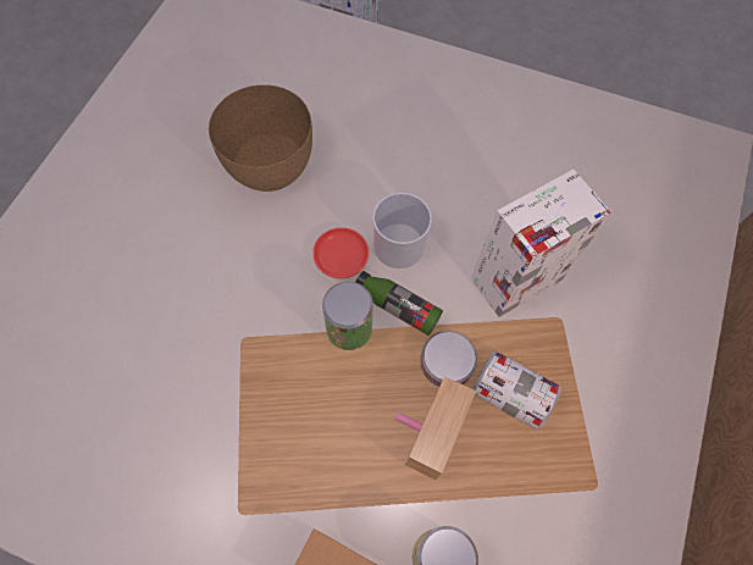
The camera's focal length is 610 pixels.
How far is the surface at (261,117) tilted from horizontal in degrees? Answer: 73°
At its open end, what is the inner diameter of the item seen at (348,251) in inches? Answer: 3 inches
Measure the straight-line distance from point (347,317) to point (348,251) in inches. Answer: 8 inches
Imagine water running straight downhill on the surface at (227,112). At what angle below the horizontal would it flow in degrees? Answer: 86°
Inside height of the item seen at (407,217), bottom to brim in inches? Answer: 4 inches
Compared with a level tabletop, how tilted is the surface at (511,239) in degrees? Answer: 89°
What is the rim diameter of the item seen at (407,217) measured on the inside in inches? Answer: 3 inches
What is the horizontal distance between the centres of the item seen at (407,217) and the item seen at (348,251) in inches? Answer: 4 inches
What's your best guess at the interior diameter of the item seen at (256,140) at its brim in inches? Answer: 7 inches
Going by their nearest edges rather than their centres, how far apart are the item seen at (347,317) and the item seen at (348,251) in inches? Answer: 2 inches
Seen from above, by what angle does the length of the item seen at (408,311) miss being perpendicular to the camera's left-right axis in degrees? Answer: 60°
